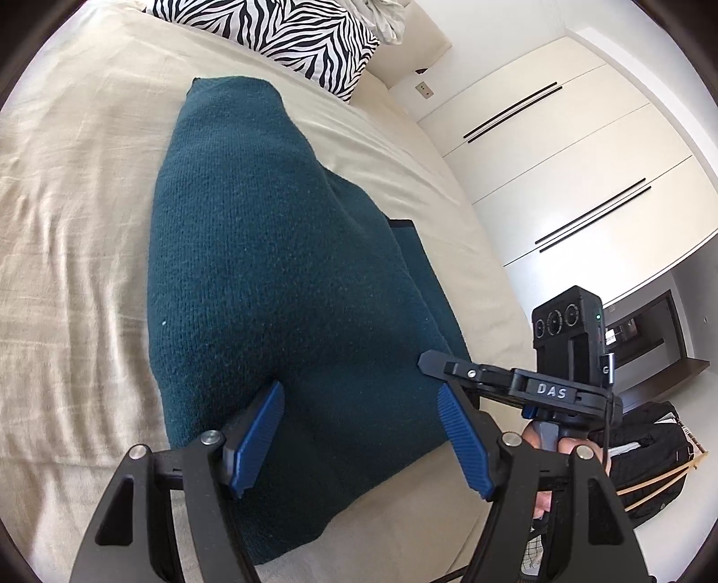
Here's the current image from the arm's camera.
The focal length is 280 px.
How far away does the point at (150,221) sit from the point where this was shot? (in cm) It's 11.9 centimeters away.
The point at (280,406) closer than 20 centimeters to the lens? yes
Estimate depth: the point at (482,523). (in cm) Looks like 21.6 centimeters.
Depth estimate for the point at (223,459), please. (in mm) Its depth is about 64 millimeters.
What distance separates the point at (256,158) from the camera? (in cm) It's 12.6 centimeters away.
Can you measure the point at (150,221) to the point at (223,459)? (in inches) Estimated: 5.3 inches.
